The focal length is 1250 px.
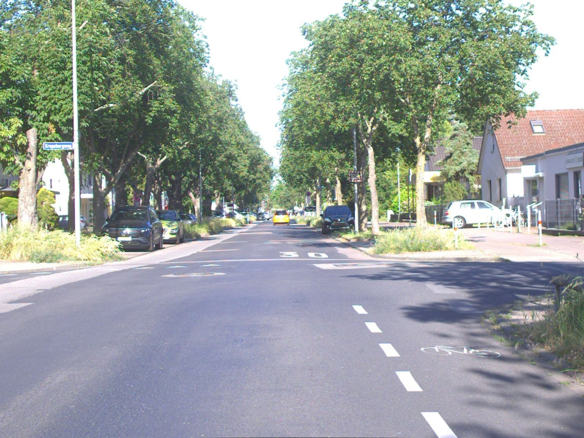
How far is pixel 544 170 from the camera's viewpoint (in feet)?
197

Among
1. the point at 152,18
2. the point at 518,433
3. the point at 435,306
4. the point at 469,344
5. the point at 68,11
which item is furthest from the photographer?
the point at 152,18

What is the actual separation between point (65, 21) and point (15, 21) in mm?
4028

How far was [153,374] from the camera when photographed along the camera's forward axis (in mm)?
10592

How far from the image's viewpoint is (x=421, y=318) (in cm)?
1529

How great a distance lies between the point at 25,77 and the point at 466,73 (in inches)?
507

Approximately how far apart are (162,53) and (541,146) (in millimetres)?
27709

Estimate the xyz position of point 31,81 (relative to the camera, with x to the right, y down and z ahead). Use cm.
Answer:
(-786, -413, 3781)

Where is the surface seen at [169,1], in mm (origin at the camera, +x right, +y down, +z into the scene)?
(-4678, -8278, 47866)

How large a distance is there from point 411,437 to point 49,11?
41.1 m

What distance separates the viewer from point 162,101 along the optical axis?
48220 mm

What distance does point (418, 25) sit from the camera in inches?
1344

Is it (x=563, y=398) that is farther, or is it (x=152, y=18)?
(x=152, y=18)

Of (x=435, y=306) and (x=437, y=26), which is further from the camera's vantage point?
(x=437, y=26)

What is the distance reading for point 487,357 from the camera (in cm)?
1199

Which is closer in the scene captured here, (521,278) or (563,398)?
(563,398)

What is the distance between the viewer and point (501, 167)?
73.4 m

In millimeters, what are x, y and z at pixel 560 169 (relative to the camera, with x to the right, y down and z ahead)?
(12404, -2250, 57673)

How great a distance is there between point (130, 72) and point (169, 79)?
523 centimetres

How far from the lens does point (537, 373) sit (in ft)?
36.0

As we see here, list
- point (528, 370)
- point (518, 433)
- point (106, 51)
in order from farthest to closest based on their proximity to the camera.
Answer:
1. point (106, 51)
2. point (528, 370)
3. point (518, 433)

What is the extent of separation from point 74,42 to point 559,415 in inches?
1225

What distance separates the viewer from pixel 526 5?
37.0m
